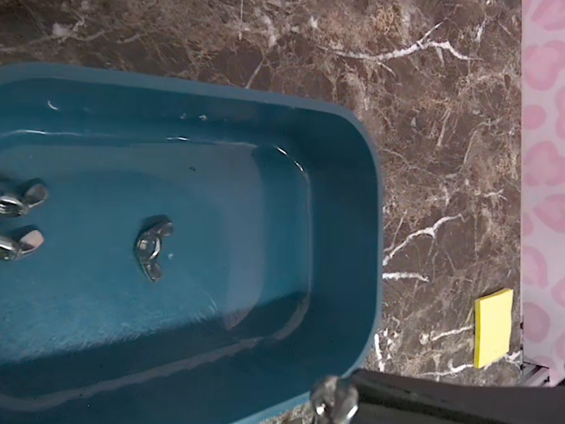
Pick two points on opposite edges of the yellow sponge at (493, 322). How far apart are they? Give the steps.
Physical size ≈ 8.1 cm
Edges: (493, 293), (493, 361)
Apparent size = 361 - 293 = 68 px
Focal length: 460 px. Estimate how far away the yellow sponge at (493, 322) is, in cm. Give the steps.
Distance = focal length × physical size / apparent size = 460 × 8.1 / 68 = 54.8 cm
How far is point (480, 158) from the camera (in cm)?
52.0
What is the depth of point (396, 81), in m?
0.414
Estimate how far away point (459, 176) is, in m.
0.494
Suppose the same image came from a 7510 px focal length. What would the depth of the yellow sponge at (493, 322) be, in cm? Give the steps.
Distance = focal length × physical size / apparent size = 7510 × 8.1 / 68 = 894.6 cm
